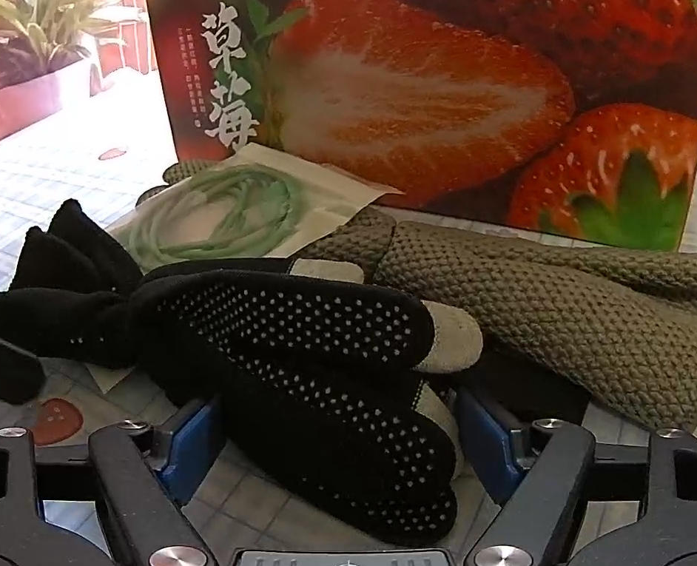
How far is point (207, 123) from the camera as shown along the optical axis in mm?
319

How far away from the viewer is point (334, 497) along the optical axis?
0.126 metres

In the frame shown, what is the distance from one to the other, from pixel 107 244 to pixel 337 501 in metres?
0.140

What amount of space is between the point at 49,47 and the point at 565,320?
2.152 ft

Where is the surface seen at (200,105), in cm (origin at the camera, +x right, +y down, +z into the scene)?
(-8.9, -10.7, 31.3)

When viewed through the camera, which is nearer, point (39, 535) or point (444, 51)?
point (39, 535)

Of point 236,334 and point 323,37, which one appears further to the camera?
point 323,37

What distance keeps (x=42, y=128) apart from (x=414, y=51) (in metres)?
0.473

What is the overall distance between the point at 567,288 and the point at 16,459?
16.0 cm

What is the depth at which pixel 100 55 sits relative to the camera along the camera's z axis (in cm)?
63.0

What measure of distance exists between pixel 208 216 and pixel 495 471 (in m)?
0.194

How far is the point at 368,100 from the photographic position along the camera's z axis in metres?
0.260

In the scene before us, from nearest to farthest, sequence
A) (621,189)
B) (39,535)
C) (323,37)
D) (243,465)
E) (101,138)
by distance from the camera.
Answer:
(39,535) < (243,465) < (621,189) < (323,37) < (101,138)

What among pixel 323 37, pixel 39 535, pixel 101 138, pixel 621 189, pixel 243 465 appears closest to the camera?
pixel 39 535

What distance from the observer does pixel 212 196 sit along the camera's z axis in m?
0.264

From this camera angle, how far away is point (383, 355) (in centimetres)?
12.3

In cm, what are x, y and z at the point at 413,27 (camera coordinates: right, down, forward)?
(2.9, -11.4, 22.8)

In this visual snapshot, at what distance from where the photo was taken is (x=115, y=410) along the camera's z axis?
7.27 inches

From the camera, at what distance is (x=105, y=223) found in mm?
310

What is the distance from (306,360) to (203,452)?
0.033 m

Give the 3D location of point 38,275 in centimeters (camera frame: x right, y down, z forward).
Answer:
(-12.5, -0.2, 19.8)

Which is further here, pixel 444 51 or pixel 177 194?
pixel 177 194

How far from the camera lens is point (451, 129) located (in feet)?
0.815
